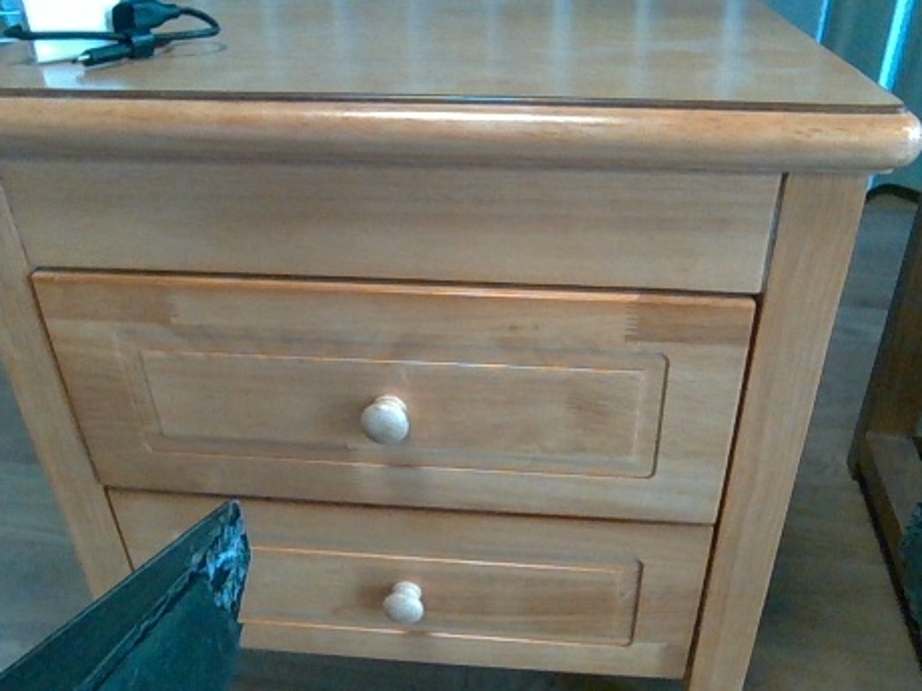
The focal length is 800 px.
Question: Which way, right or left, should the charger at [69, 11] be shifted to be centred horizontally in the image?
Answer: right

Question: how far and which way, in camera directions (left/right, up/down, forward/back), is the charger at [69, 11] from the pale round knob at [385, 419]? Answer in cm. No need to be exact.
Answer: left 16 / up 21 / back 2

